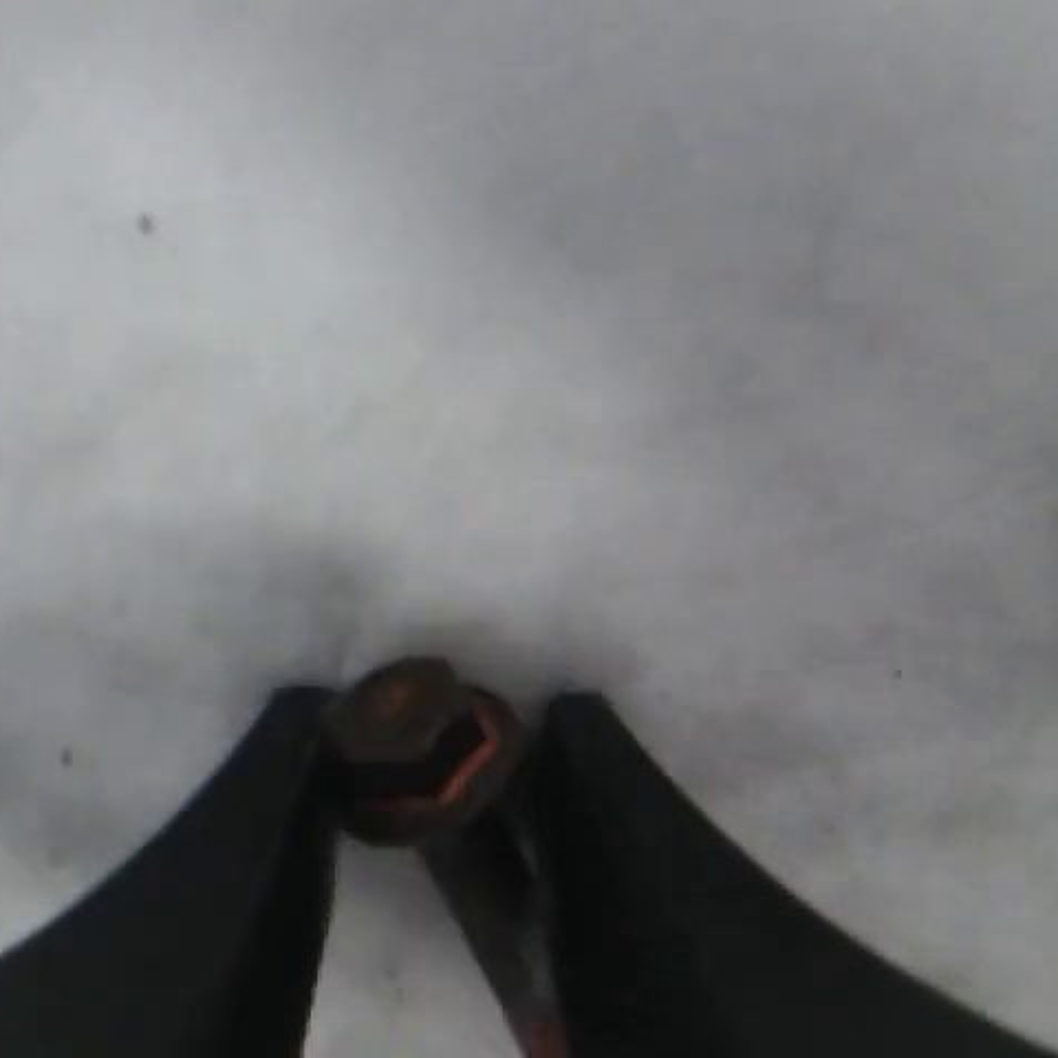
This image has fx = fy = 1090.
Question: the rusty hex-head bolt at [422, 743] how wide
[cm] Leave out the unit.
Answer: 1.9

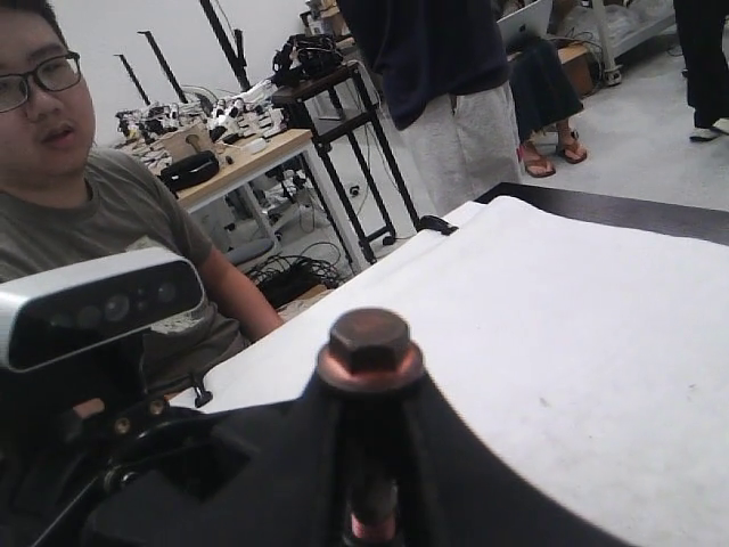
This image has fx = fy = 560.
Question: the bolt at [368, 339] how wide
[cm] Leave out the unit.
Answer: 1.5

